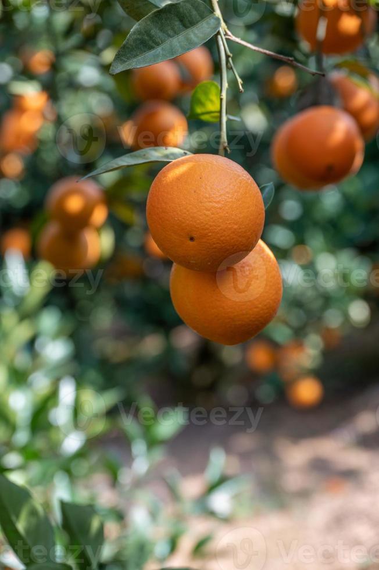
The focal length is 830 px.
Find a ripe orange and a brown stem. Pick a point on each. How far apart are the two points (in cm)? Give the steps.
Ripe orange: at (204, 211), depth ~ 51.1 cm
Brown stem: at (272, 54), depth ~ 54.1 cm
Gap across the image ~ 11.4 cm
Depth gap = 54.1 - 51.1 = 3.0 cm
Distance = sqrt(gap across the image**2 + depth gap**2) = sqrt(11.4**2 + 3.0**2) = 11.8 cm
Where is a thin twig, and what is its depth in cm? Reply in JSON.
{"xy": [222, 95], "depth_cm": 53.0}
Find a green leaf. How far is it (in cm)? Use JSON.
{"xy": [140, 159], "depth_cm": 51.9}
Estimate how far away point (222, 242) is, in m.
0.513
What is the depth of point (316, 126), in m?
0.748
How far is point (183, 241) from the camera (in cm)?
51.2
